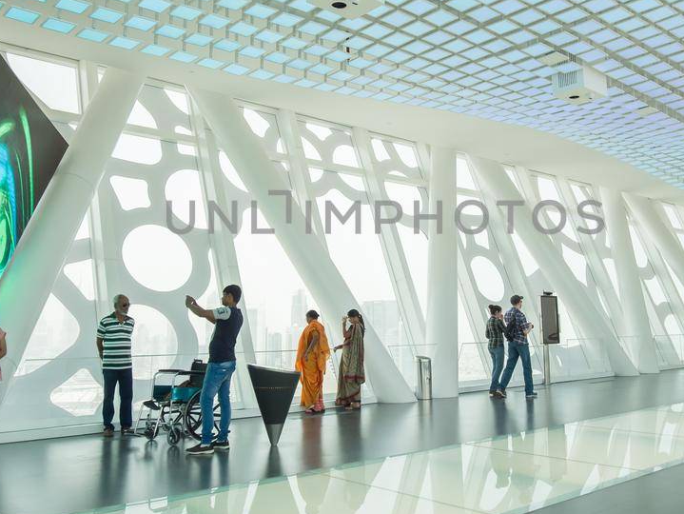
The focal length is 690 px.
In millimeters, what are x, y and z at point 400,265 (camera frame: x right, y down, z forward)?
(1292, 135, 14993)

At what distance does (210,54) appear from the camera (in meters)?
10.2

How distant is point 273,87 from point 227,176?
195cm

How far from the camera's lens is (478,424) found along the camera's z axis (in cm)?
936

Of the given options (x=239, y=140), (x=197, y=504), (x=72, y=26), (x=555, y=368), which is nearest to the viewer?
(x=197, y=504)

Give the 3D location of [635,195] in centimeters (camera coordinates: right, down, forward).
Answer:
(997, -212, 2283)

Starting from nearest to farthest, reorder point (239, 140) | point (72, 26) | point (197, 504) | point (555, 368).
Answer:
point (197, 504) → point (72, 26) → point (239, 140) → point (555, 368)

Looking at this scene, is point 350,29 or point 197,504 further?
point 350,29

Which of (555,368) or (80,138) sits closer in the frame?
(80,138)

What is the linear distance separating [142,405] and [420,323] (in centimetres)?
663

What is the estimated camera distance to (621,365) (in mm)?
18196

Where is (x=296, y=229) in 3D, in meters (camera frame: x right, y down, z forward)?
(-0.78, -0.51, 12.31)

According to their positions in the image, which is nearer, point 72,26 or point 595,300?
point 72,26

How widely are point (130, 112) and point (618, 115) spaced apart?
9.29 metres

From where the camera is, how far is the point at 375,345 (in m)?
12.6

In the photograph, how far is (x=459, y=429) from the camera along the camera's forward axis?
8833 mm

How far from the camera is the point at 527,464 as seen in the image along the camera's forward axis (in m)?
6.32

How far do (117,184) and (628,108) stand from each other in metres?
9.54

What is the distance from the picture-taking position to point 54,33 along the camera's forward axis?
967 centimetres

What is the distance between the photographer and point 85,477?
640 centimetres

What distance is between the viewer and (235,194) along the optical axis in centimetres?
1278

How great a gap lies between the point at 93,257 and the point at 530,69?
7.60m

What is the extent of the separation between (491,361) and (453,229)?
3.25 meters
